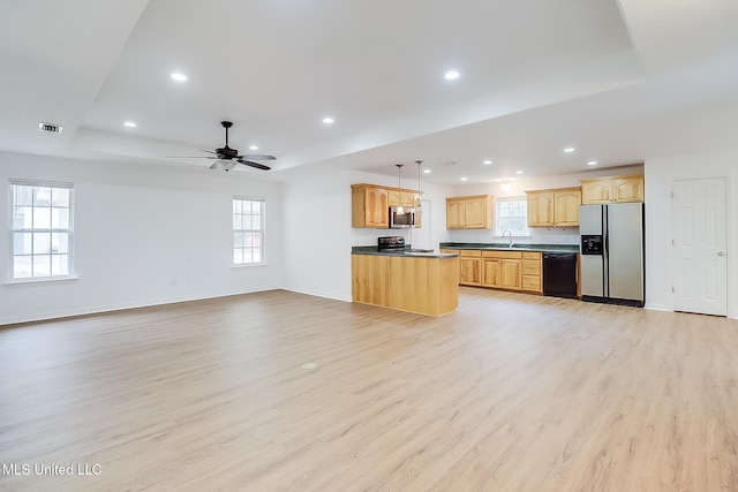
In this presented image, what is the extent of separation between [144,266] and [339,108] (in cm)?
491

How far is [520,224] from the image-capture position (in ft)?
28.5

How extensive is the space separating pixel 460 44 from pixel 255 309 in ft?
17.0

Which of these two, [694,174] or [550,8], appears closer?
[550,8]

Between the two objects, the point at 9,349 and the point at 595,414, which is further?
the point at 9,349

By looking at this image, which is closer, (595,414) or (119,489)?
(119,489)

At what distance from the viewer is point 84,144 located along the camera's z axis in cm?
516

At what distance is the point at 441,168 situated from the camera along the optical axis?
22.8ft

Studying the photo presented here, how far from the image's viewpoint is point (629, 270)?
619 centimetres

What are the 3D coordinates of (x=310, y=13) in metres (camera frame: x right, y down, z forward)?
(-0.40, -1.60, 2.45)

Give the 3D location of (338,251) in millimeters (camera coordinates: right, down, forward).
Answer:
(-612, 116, 7121)

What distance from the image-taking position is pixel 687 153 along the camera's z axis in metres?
5.61

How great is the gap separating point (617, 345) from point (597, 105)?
8.82 feet

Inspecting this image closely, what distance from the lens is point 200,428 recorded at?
2.44 meters

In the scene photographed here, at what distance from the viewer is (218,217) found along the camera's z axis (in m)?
7.61

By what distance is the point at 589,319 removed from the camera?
5.34 metres

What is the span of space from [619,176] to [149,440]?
7.69 metres

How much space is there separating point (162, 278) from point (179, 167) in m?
2.14

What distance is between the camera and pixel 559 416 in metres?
2.56

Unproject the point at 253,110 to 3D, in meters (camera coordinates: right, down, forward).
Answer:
(-1.41, -1.65, 4.32)

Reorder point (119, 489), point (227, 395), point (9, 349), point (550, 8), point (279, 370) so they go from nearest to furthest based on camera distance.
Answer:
point (119, 489) < point (550, 8) < point (227, 395) < point (279, 370) < point (9, 349)

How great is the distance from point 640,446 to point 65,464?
11.3 ft

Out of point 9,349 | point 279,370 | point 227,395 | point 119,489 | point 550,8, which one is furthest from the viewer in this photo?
point 9,349
